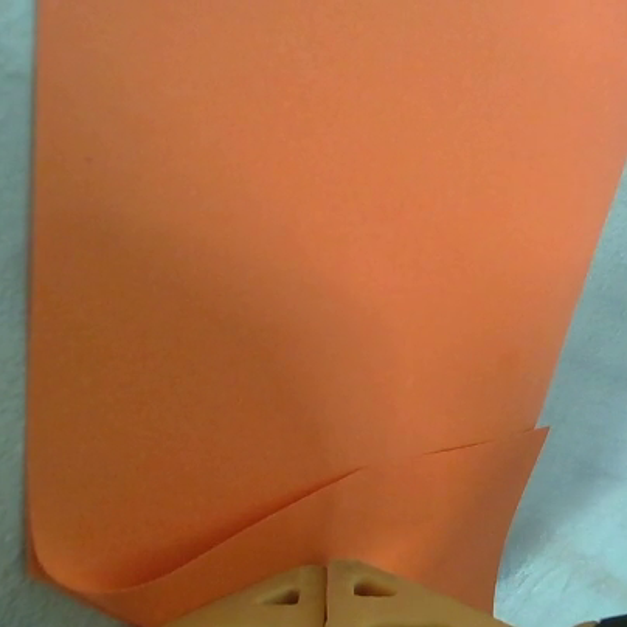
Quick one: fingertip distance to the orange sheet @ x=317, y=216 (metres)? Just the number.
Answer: 0.057
